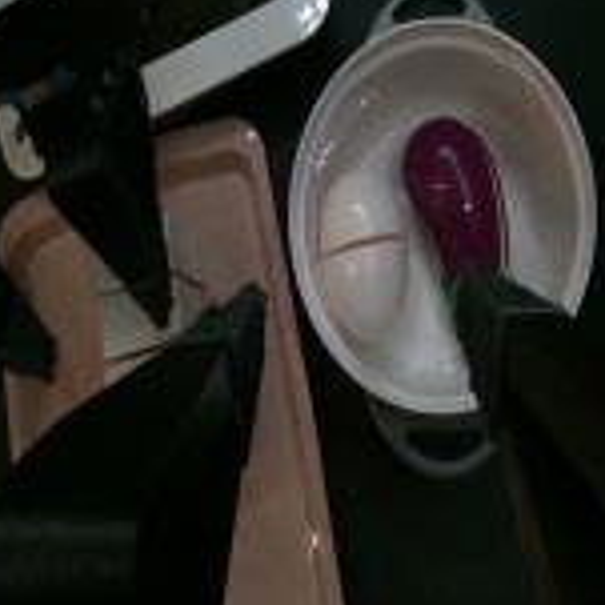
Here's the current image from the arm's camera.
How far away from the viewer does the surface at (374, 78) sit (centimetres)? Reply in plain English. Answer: The depth of the surface at (374, 78) is 25.5cm.
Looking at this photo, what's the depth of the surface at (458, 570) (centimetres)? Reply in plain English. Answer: Relative to the camera, the surface at (458, 570) sits at a depth of 27.8cm.
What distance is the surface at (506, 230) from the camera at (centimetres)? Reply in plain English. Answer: In this image, the depth of the surface at (506, 230) is roughly 26.4cm.
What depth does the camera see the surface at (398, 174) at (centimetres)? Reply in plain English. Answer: The distance between the camera and the surface at (398, 174) comes out to 27.8cm.
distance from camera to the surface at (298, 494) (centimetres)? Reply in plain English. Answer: In this image, the depth of the surface at (298, 494) is roughly 29.4cm.
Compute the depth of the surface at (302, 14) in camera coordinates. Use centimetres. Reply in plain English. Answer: The surface at (302, 14) sits 27.7cm from the camera.
